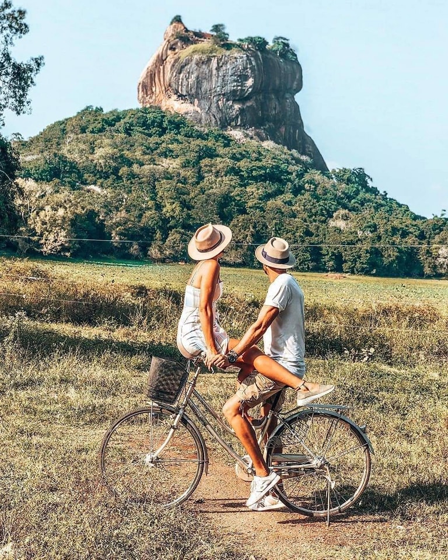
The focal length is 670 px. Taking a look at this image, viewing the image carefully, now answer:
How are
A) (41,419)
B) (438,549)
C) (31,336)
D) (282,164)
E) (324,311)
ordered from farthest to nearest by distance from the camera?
(282,164) > (324,311) > (31,336) > (41,419) > (438,549)

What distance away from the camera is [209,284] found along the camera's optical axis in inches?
170

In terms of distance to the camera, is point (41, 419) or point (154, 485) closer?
point (154, 485)

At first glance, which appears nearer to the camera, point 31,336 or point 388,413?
point 388,413

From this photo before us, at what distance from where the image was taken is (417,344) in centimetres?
1247

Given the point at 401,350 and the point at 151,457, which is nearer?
the point at 151,457

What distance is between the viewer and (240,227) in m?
36.0

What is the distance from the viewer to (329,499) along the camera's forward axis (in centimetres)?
451

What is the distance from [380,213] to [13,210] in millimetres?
39521

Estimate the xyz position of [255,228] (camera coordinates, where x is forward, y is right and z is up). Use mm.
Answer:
(36000, 1700, 2760)

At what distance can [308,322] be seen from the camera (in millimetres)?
14406

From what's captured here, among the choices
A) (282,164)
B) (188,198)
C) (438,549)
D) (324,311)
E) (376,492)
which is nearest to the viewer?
(438,549)

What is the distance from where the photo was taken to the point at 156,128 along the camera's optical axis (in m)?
79.1

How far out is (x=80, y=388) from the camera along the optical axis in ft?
25.6

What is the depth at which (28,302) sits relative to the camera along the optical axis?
15484mm

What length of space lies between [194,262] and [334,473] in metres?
24.5

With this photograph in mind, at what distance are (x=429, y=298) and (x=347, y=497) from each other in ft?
55.8

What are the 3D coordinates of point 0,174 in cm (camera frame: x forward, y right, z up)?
(1417, -471, 222)

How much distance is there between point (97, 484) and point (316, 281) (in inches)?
827

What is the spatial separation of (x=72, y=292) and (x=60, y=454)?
10.2 meters

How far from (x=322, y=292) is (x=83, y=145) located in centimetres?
4396

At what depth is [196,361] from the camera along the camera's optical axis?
14.8 ft

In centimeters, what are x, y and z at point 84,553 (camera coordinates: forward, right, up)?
(379, -79, -154)
